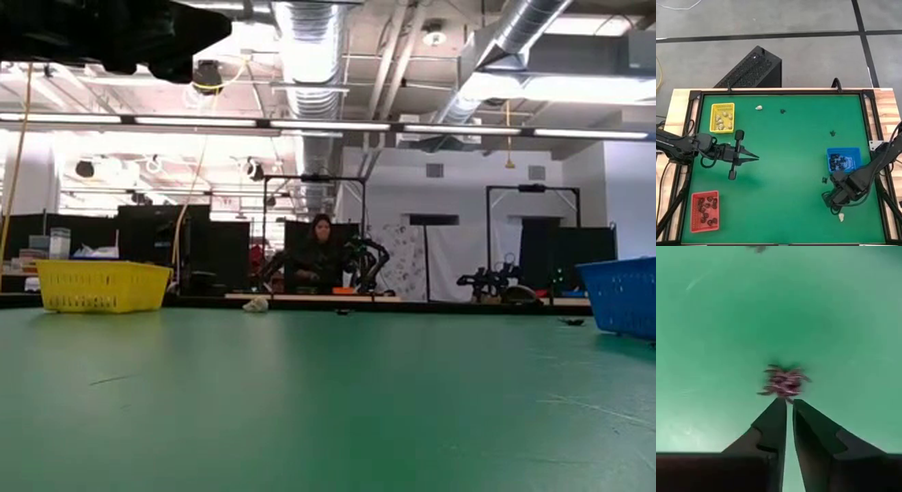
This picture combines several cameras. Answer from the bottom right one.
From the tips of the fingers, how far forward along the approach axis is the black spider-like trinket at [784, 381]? 4.0 cm
